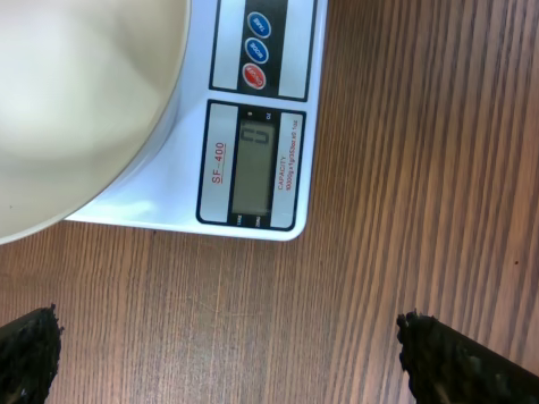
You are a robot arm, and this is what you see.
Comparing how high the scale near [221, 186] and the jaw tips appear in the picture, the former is higher.
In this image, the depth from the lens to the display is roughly 20.4cm.
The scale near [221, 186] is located 11.5cm from the end effector's fingertips.
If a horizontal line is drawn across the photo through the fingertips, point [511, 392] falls below it.
